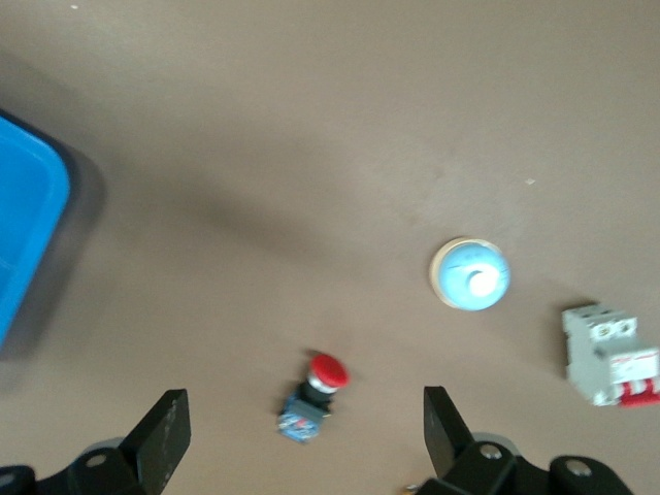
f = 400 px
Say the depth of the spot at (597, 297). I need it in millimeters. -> The camera is 369 millimeters from the spot at (597, 297).
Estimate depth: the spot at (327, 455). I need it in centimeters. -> It's roughly 40.3 centimeters from the lens.
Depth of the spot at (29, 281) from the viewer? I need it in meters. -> 0.333 meters.
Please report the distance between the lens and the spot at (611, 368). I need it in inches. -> 12.5 inches from the camera.
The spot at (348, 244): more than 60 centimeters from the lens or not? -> No
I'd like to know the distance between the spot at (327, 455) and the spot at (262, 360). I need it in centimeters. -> They're about 12.2 centimeters apart.
